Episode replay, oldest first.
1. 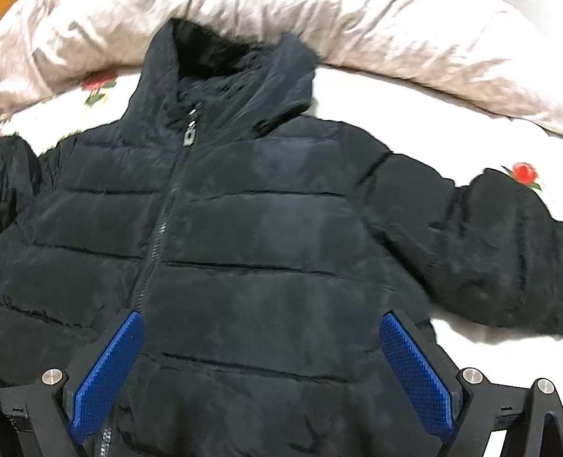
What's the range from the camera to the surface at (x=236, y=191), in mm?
284 millimetres.
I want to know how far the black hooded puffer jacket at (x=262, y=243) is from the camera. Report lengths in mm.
248 millimetres.
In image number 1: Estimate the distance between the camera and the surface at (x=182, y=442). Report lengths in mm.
152 millimetres.
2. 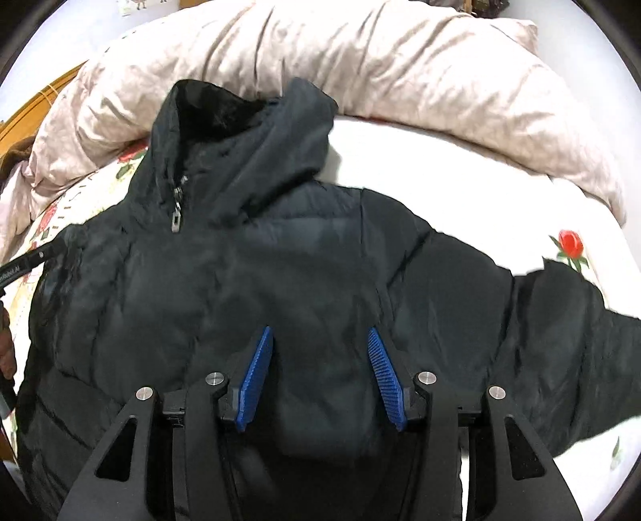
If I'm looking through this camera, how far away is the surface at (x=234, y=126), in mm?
318 millimetres.
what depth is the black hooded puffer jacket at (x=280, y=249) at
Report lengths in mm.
160 millimetres.
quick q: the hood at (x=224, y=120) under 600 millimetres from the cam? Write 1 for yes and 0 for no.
1
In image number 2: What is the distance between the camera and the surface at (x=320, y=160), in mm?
210 millimetres.
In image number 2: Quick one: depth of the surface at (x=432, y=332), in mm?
137 millimetres.
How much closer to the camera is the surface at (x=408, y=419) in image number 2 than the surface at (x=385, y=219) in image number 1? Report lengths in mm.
195 millimetres.
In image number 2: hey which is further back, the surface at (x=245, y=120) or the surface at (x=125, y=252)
The surface at (x=245, y=120).
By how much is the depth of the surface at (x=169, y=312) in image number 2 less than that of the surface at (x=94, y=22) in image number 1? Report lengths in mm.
273 millimetres.
